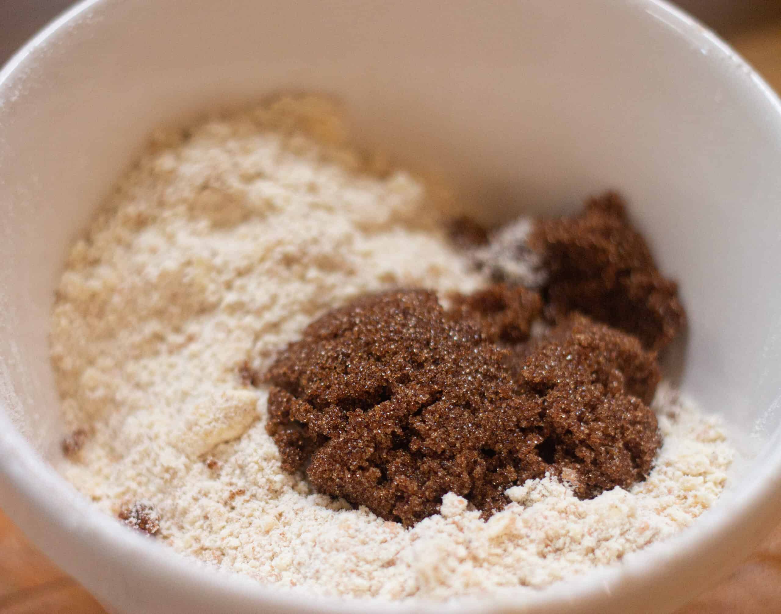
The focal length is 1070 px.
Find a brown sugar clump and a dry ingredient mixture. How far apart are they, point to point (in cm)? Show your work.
Brown sugar clump: pixel (456, 405), depth ≈ 16.4 cm
Dry ingredient mixture: pixel (408, 335), depth ≈ 17.1 cm
Gap in the image plane ≈ 1.3 cm
Depth gap = 17.1 − 16.4 = 0.7 cm
Total distance = √(gap in the image plane² + depth gap²) = √(1.3² + 0.7²) = 1.5 cm
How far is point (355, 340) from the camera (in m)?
0.17
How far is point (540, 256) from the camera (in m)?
0.20
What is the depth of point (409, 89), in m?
0.20
